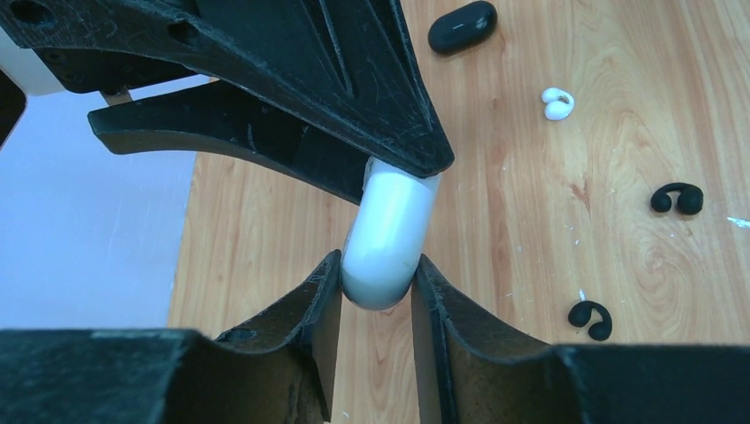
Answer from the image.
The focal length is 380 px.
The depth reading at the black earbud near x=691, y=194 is 9.4 inches.
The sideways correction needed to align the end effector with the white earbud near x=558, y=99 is 5.6 inches to the right.
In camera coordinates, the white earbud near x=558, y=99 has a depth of 12.0 inches.
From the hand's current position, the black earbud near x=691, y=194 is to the right.
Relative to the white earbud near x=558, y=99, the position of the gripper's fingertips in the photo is lower.
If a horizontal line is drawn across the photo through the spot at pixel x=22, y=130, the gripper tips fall below it.
